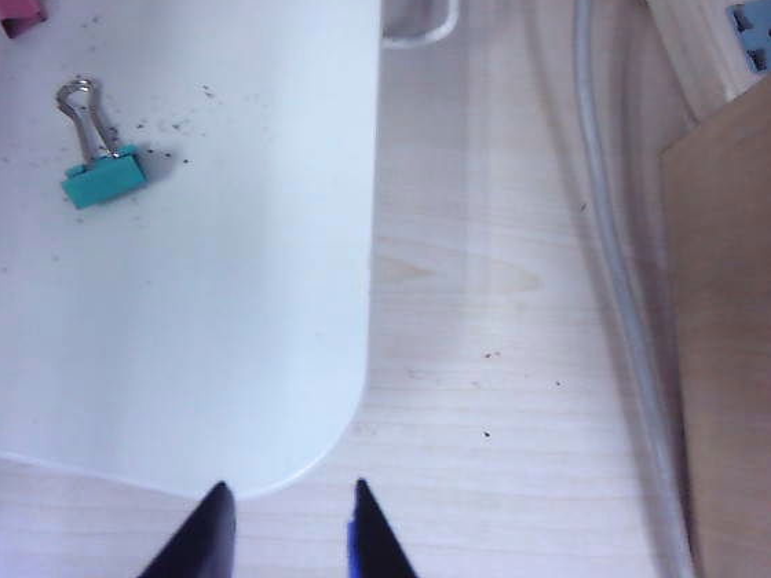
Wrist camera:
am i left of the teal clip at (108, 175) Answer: no
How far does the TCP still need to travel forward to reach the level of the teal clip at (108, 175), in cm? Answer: 13 cm ahead.
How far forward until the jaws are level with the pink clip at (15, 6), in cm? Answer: Still 18 cm.
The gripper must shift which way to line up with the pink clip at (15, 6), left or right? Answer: The pink clip at (15, 6)? left.
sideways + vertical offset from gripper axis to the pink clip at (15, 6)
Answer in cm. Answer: Go 12 cm to the left and 4 cm up.
